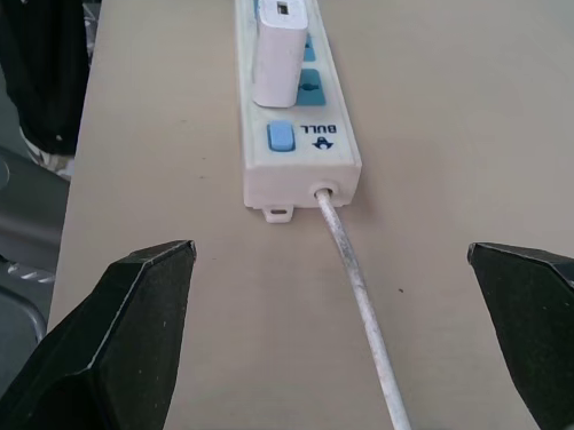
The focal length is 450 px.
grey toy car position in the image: Grey toy car not visible
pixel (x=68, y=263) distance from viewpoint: 0.209 meters
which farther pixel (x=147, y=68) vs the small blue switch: Pixel (x=147, y=68)
